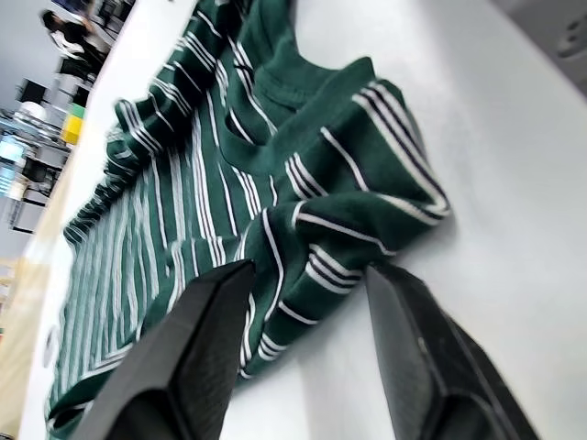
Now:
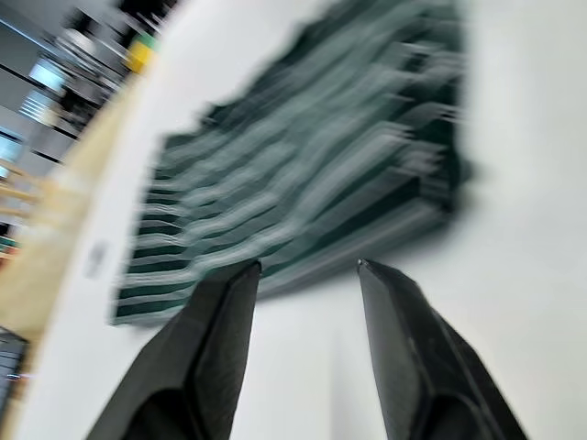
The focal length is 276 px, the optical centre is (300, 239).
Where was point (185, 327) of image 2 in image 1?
on the gripper
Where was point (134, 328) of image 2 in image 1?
hidden
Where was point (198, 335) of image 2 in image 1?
on the gripper
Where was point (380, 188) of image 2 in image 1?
moved
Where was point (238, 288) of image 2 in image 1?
on the gripper
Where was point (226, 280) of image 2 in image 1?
on the gripper
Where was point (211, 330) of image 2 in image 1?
on the gripper
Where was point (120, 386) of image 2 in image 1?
on the gripper
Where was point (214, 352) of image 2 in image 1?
on the gripper
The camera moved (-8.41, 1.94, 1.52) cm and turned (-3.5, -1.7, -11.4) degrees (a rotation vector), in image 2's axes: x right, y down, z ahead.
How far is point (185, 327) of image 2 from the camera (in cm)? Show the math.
In image 1: it moves with the camera, so can't triangulate
Depth by eye ≈ 6.1 cm
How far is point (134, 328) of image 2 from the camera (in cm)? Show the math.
In image 1: hidden, so can't triangulate
Depth by eye ≈ 26.0 cm
